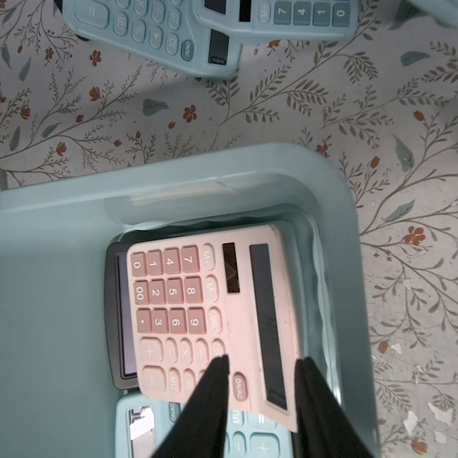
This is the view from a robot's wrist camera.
How do I get my jaws over to the blue calculator at (256, 437)? Need all three directions. (Unit: meters) Tell me briefly.
Estimate: 0.007m to the left, 0.140m down and 0.047m forward.
Is the mint storage box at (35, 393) further left than the gripper is? (Y/N)
Y
Report fingertip-to-pink calculator at (208, 283) range. (Unit: meters) Tell me briefly.
Estimated at 0.103m.
What forward distance along the gripper's pointing direction separates the fingertips from the mint storage box (meters)? Tell me briefly.
Roughly 0.039m ahead of the tips.
The mint storage box: how far above or below the gripper axis, as the wrist camera sees it (meters)? Tell me briefly.
Target offset 0.077m down.
